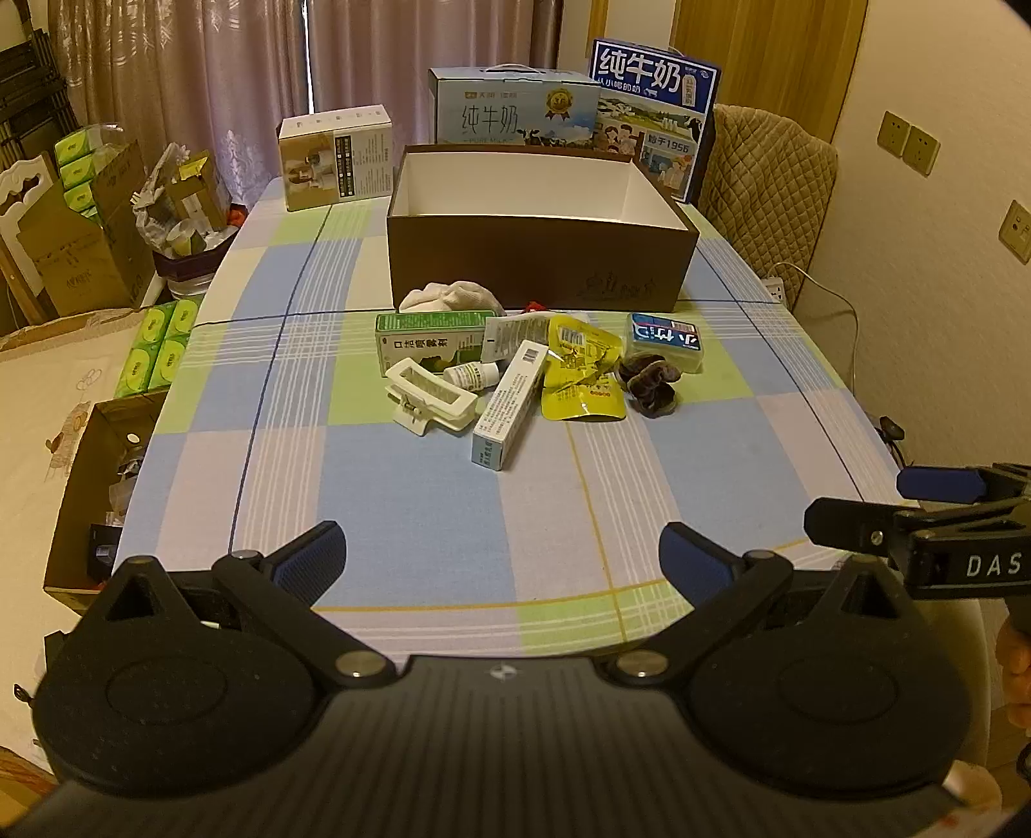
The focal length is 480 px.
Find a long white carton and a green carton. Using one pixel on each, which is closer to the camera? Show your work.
Long white carton: pixel (510, 407), depth ≈ 39.4 cm
Green carton: pixel (429, 345), depth ≈ 44.1 cm
Comparison: 39.4 < 44.1
Answer: long white carton
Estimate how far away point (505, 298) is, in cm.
53.3
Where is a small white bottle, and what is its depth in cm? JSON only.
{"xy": [474, 376], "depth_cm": 43.6}
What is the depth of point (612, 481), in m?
0.397
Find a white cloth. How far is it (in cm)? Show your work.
Pixel: (452, 297)
Edge pixels: (405, 296), (495, 297)
Apparent span = √((495 - 405)² + (297 - 296)²) = 90 px
Actual span ≈ 9.1 cm
Depth = focal length × actual span / apparent span = 480 × 9.1 / 90 = 48.5 cm
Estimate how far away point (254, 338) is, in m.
0.490
